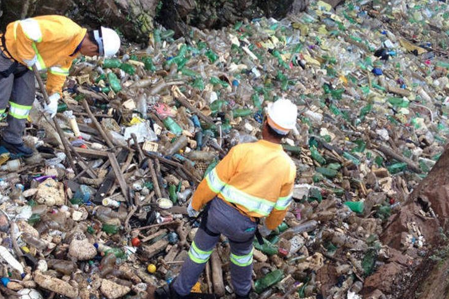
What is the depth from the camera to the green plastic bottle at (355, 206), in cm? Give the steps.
Opposite edges: (344, 204), (364, 203)
True size across the line of sight ≈ 25.7 cm
Apparent size = √((364 − 344)² + (204 − 203)²) = 20 px
Focal length ≈ 450 px
Depth = focal length × true size ÷ apparent size = 450 × 25.7 ÷ 20 = 578.2 cm
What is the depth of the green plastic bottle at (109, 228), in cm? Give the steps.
Opposite edges: (101, 227), (119, 230)
True size across the line of sight ≈ 16.3 cm
Apparent size = √((119 − 101)² + (230 − 227)²) = 18 px
Depth = focal length × true size ÷ apparent size = 450 × 16.3 ÷ 18 = 407.5 cm
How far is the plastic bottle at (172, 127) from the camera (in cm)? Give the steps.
Opposite edges: (164, 118), (180, 135)
True size across the line of sight ≈ 29.9 cm
Apparent size = √((180 − 164)² + (135 − 118)²) = 23 px
Depth = focal length × true size ÷ apparent size = 450 × 29.9 ÷ 23 = 585.0 cm
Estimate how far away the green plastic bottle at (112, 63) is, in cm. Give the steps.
Opposite edges: (102, 64), (121, 63)
True size across the line of sight ≈ 26.3 cm
Apparent size = √((121 − 102)² + (64 − 63)²) = 19 px
Depth = focal length × true size ÷ apparent size = 450 × 26.3 ÷ 19 = 622.9 cm
